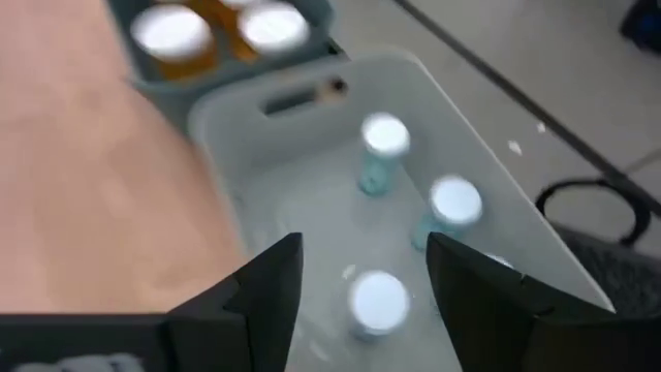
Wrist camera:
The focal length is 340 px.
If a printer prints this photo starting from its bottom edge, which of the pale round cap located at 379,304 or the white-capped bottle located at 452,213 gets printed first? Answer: the pale round cap
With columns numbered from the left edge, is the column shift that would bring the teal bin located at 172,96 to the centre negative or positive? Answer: positive
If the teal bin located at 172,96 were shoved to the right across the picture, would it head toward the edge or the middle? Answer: the middle
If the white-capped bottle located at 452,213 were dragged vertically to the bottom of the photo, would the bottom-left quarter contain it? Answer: no
